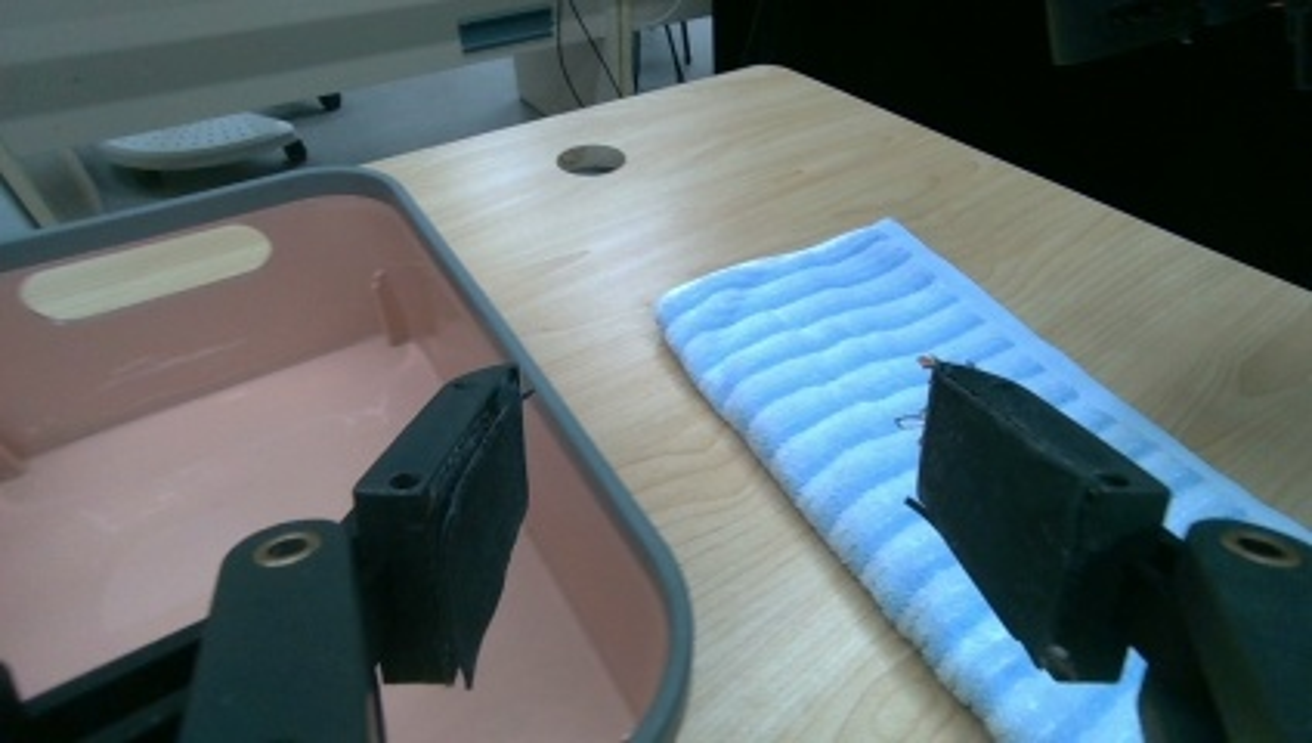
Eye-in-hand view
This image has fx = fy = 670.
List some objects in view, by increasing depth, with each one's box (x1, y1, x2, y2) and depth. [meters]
pink plastic bin: [0, 167, 693, 743]; 0.292 m
blue striped towel: [656, 220, 1309, 743]; 0.305 m
white footrest: [99, 111, 303, 170]; 1.594 m

